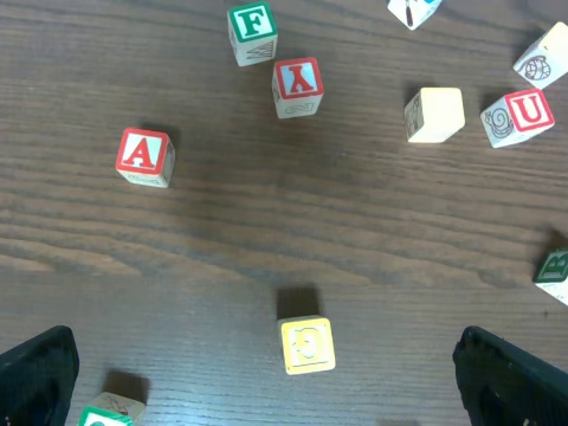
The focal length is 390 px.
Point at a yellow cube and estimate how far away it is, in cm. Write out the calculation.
Position in the image: (305, 330)
Edge pixels: (303, 318), (311, 371)
Apparent size = sqrt((311 - 303)**2 + (371 - 318)**2) = 54 px
True size ~ 3.2 cm
Distance from the camera = focal length * true size / apparent size = 390 * 3.2 / 54 = 23.1 cm
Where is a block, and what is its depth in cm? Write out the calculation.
Position in the image: (553, 55)
Edge pixels: (537, 41), (567, 72)
Apparent size = sqrt((567 - 537)**2 + (72 - 41)**2) = 43 px
True size ~ 3.2 cm
Distance from the camera = focal length * true size / apparent size = 390 * 3.2 / 43 = 29.0 cm
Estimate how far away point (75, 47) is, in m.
0.295
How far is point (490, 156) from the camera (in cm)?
29.5
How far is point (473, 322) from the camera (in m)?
0.269
